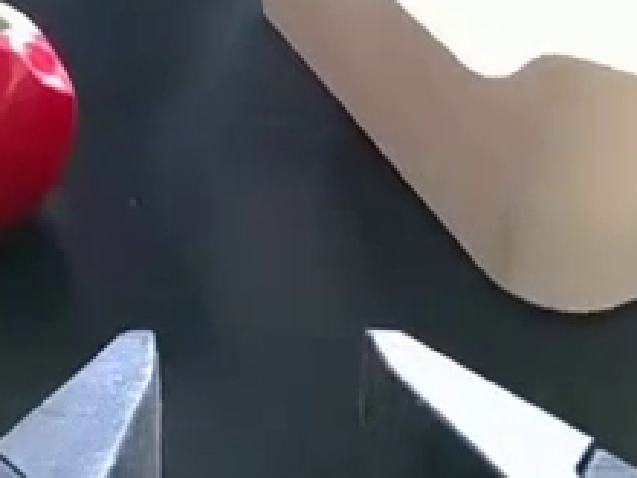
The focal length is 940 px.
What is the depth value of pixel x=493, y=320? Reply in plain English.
The camera is separated from pixel x=493, y=320 by 10.1 in.
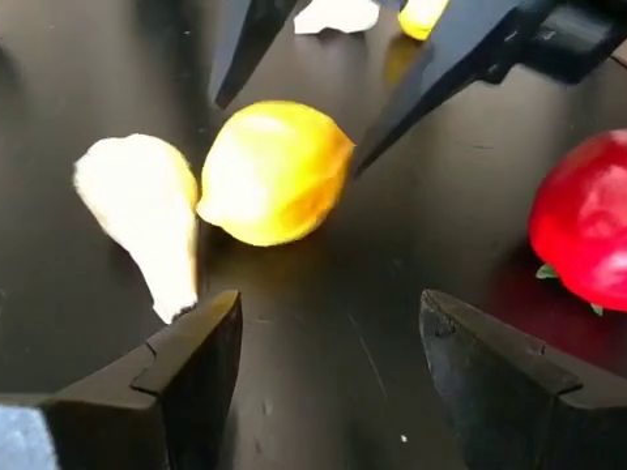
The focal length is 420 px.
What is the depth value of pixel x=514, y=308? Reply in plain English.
The camera is separated from pixel x=514, y=308 by 6.7 in.
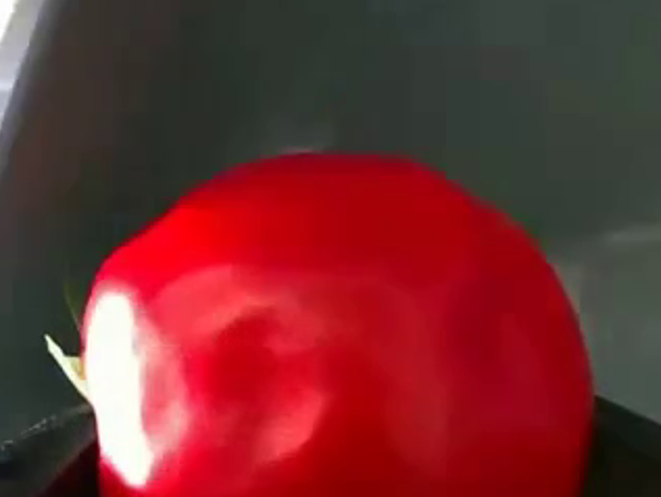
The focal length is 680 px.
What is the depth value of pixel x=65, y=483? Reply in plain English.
The camera is separated from pixel x=65, y=483 by 2.7 in.
